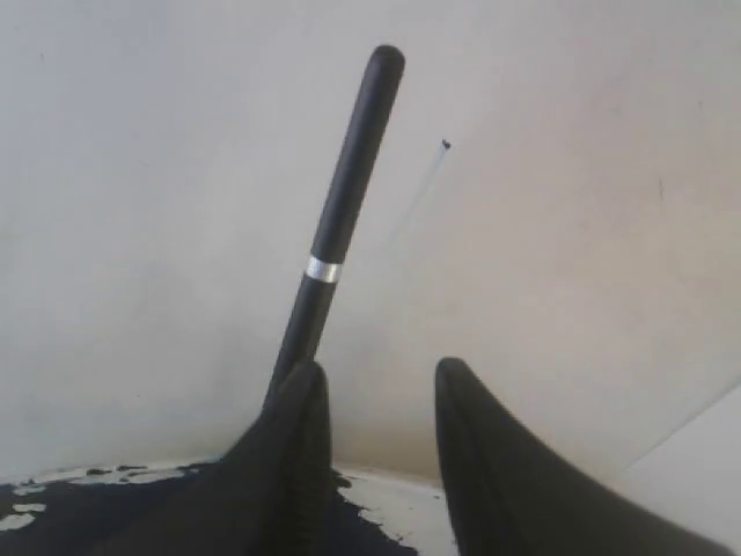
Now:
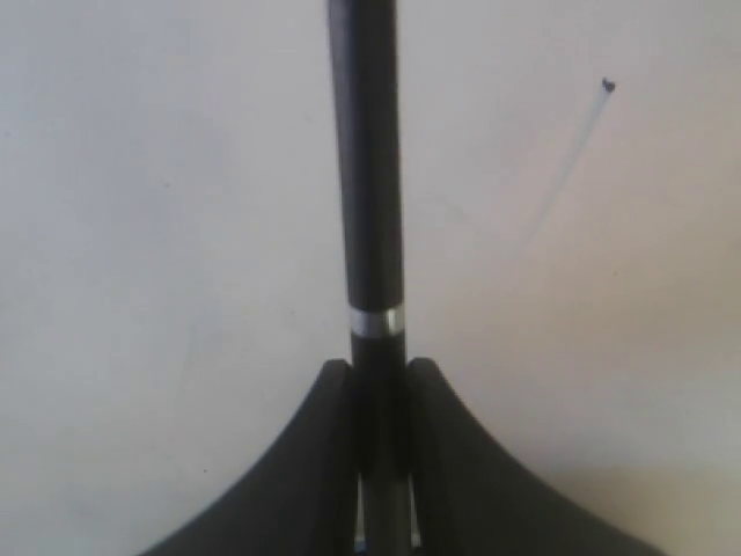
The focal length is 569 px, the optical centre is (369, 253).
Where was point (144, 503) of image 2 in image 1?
[85, 422]
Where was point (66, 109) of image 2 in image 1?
[92, 113]
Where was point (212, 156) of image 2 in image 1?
[185, 159]
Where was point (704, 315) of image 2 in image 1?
[511, 322]
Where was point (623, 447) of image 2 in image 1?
hidden
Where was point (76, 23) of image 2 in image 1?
[111, 60]
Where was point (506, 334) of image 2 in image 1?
[375, 317]
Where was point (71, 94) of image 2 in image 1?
[97, 103]
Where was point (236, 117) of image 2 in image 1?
[206, 136]
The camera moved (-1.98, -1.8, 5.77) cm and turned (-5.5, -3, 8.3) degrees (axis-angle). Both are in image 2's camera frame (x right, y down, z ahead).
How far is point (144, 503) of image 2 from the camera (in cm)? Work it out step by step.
Same point in image 1: (85, 422)
Lens distortion: small
With the camera's turn undone = (85, 422) rotated by (5.5, 3, -8.3) degrees = (150, 396)
Parallax in y = 396 − 503 = -107 px
Pixels from centre = 396 − 253 = 143 px
Depth = (focal length × move down − pixels from centre × move ahead) ÷ parallax = (569 × (-1.8) − 143 × 5.77) ÷ (-107) = (-1024.2 − 825.11) ÷ (-107) = -1849.31 ÷ (-107) = 17.3 cm
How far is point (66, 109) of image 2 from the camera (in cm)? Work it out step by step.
Same point in image 1: (92, 113)
Lens distortion: small
With the camera's turn undone = (92, 113) rotated by (5.5, 3, -8.3) degrees = (100, 98)
Parallax in x = 100 − 66 = 34 px
Pixels from centre = 100 − 369 = -269 px
Depth = (focal length × move right − pixels from centre × move ahead) ÷ parallax = (569 × (-1.98) − (-269) × 5.77) ÷ 34 = (-1126.62 − (-1552.13)) ÷ 34 = 425.51 ÷ 34 = 12.5 cm
